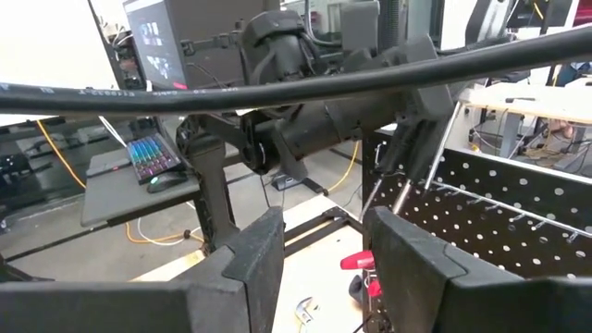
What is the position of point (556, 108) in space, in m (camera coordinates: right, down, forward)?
(1.591, -0.363, 1.856)

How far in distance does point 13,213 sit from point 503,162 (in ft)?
12.577

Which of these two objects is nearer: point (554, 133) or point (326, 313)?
point (326, 313)

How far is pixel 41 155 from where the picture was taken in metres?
3.239

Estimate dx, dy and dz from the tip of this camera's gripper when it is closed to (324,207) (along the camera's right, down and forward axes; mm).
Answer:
(62, 116, 876)

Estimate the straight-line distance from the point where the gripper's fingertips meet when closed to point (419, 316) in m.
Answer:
0.046

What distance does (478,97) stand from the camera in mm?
2320

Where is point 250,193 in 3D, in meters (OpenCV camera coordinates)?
(-0.477, 0.250, 2.767)

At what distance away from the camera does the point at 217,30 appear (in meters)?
1.263

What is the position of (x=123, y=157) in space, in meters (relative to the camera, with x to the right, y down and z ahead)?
(-0.747, -0.037, 1.245)

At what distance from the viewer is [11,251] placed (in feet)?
7.551

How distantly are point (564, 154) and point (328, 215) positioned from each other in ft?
9.497

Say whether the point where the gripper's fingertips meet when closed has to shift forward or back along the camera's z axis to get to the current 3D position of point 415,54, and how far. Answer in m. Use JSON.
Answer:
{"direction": "forward", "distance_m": 0.089}

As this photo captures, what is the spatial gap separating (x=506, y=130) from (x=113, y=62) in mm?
3162

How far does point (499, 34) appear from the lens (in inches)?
10.30

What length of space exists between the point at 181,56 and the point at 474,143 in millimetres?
3100

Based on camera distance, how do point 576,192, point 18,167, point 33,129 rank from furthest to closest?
1. point 18,167
2. point 33,129
3. point 576,192

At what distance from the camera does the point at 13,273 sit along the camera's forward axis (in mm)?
498

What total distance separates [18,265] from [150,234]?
2.960 ft

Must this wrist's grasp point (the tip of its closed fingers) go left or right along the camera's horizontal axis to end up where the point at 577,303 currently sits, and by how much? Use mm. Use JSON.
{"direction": "right", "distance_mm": 22}

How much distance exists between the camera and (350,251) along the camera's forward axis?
0.798m

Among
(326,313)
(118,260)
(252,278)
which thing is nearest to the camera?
(252,278)

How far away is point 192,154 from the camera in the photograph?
0.528 metres

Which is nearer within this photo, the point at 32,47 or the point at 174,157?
the point at 174,157

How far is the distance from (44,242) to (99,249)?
575mm

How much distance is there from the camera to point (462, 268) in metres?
0.062

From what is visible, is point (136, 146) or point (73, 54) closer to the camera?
point (136, 146)
